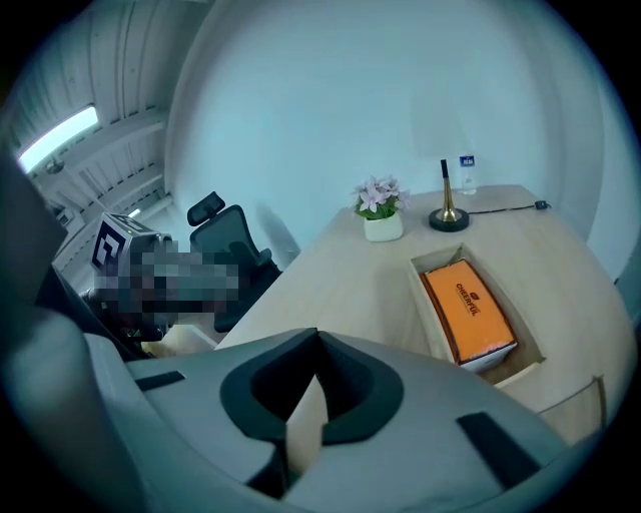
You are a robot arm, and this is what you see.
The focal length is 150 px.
Which one's further back, pixel (x=391, y=309) or pixel (x=250, y=165)? pixel (x=250, y=165)
Which one's further back, pixel (x=325, y=137) or pixel (x=442, y=329)? pixel (x=325, y=137)
Which one's further back, pixel (x=271, y=220) or pixel (x=365, y=156)? pixel (x=271, y=220)
Is pixel (x=417, y=333) out past 100 millimetres from the camera? (yes/no) Yes.
